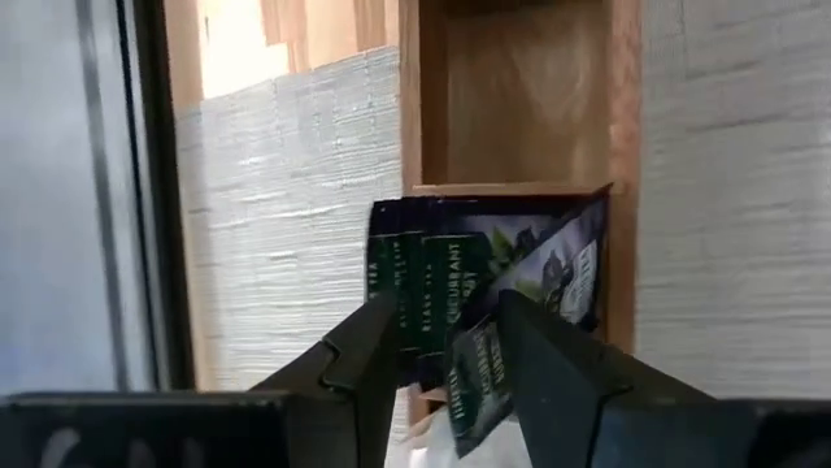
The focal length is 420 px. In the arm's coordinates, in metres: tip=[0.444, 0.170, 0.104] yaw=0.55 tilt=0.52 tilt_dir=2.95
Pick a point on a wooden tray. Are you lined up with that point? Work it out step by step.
Wooden tray: at (521, 117)
Going straight down, the gripper lands at: (460, 309)
Error right in the image ≈ 0.004 m
Error up in the image ≈ 0.070 m
Image right, in the arm's axes = (cos(yaw), sin(yaw)) = (cos(0.55), sin(0.55)) = (0.853, 0.523)
Image up, in the arm's axes = (-sin(yaw), cos(yaw)) = (-0.523, 0.853)
Move = error right · image right + error up · image up = 0.004 · (0.853, 0.523) + 0.070 · (-0.523, 0.853) = (-0.033, 0.062) m
Goal = tip + move = (0.444, 0.170) + (-0.033, 0.062) = (0.411, 0.232) m
Length of the move = √((-0.033)² + 0.062²) = 0.070 m
Lined up (within 0.02 m)? 0.070 ≥ 0.02, so no
